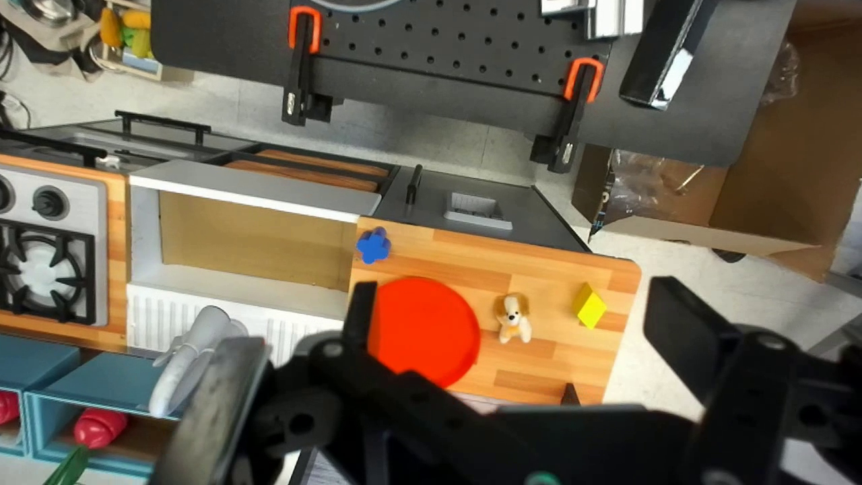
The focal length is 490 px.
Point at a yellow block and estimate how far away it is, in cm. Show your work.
Location: (589, 307)
Edges: (579, 320), (597, 292)
Apparent span = sqrt((597 - 579)^2 + (320 - 292)^2) = 33 px
True span ≈ 4.4 cm
Depth = focal length * true span / apparent span = 490 * 4.4 / 33 = 65.3 cm
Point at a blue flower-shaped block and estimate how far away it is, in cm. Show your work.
Location: (374, 246)
Edges: (358, 252), (389, 239)
Apparent span = sqrt((389 - 358)^2 + (252 - 239)^2) = 34 px
True span ≈ 4.4 cm
Depth = focal length * true span / apparent span = 490 * 4.4 / 34 = 63.4 cm
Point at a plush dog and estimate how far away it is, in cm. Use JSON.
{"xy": [513, 316], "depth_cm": 66.9}
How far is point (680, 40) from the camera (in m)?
0.45
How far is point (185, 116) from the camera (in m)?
1.28
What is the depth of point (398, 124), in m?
1.21
